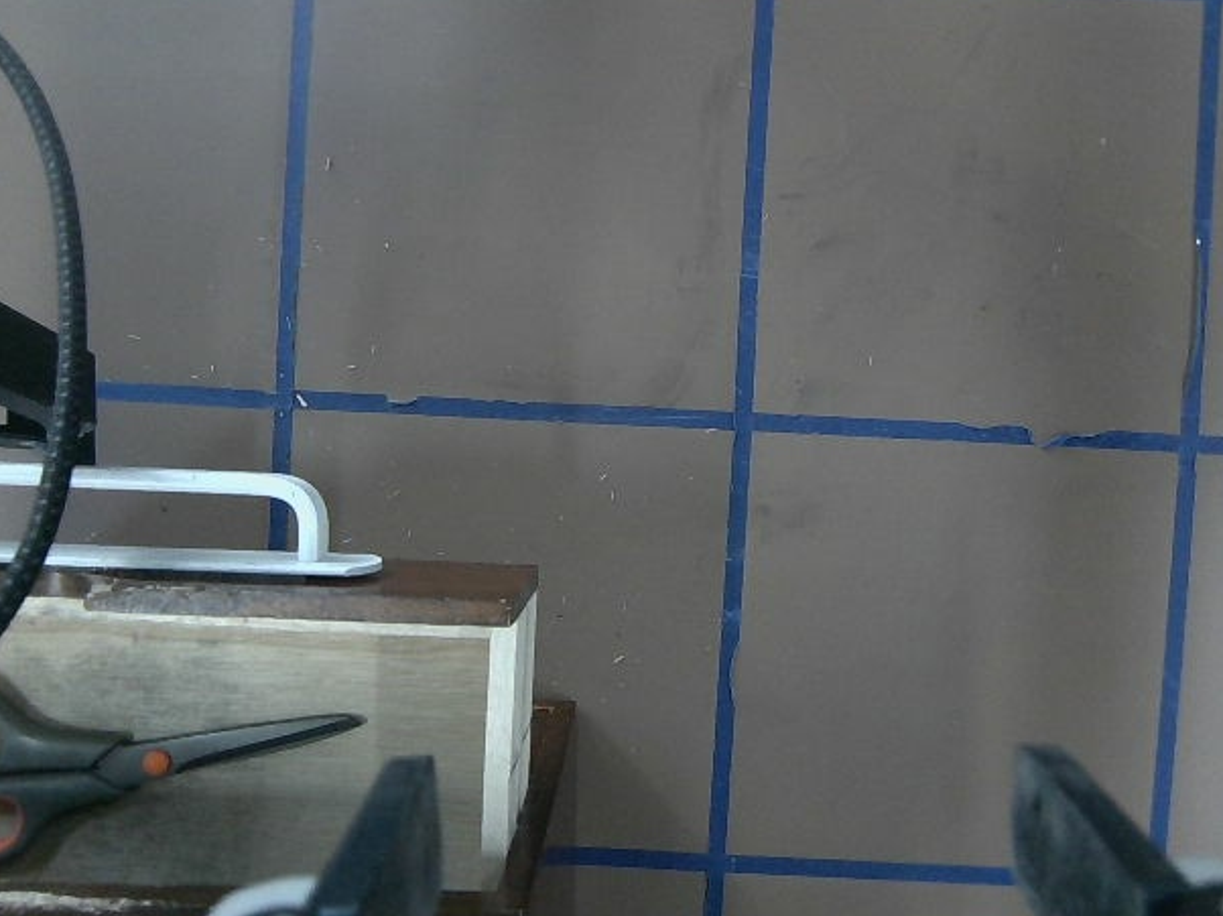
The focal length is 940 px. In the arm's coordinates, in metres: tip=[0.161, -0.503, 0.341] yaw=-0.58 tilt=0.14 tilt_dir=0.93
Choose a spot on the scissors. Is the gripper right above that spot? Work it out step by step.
Scissors: at (55, 770)
Where the gripper would land: (672, 564)
Offset right in the picture ≈ -0.225 m
Offset up in the picture ≈ -0.052 m
Picture right, in the arm's axes = (cos(yaw), sin(yaw)) = (cos(-0.58), sin(-0.58)) = (0.836, -0.548)
Picture up, in the arm's axes = (-sin(yaw), cos(yaw)) = (0.548, 0.836)
Move = offset right × picture right + offset up × picture up = -0.225 × (0.836, -0.548) + (-0.052) × (0.548, 0.836) = (-0.217, 0.080) m
New position = tip + move = (0.161, -0.503) + (-0.217, 0.080) = (-0.056, -0.423) m
Distance to move = √((-0.217)² + 0.080²) = 0.231 m
Lined up (within 0.02 m)? 0.231 ≥ 0.02, so no
